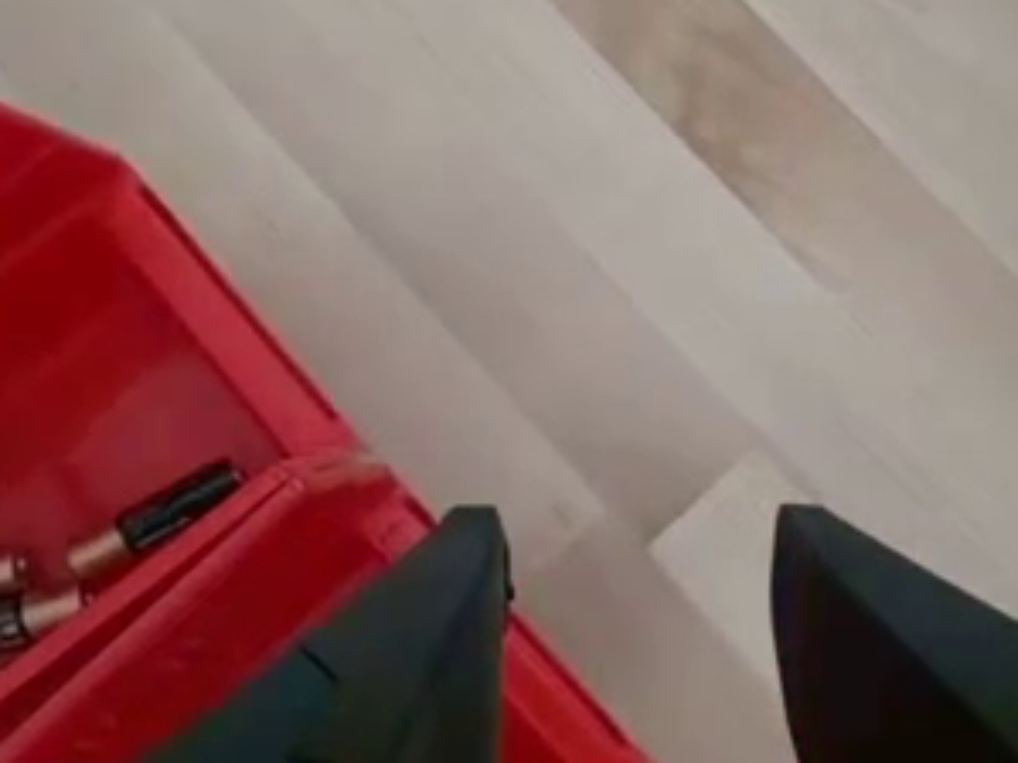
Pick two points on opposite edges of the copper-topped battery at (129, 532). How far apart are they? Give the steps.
Actual size ≈ 5.0 cm
Endpoints: (69, 566), (238, 472)
Size in pixels = sqrt((238 - 69)^2 + (566 - 472)^2) = 193 px
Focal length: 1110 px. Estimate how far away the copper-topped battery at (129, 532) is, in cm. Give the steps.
Depth = focal length * actual size / size in pixels = 1110 * 5.0 / 193 = 28.8 cm
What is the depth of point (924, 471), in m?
0.326
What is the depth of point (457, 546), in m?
0.091
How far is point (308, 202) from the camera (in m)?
0.331
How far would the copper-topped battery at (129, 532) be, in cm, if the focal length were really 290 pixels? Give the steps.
Depth = focal length * actual size / size in pixels = 290 * 5.0 / 193 = 7.5 cm
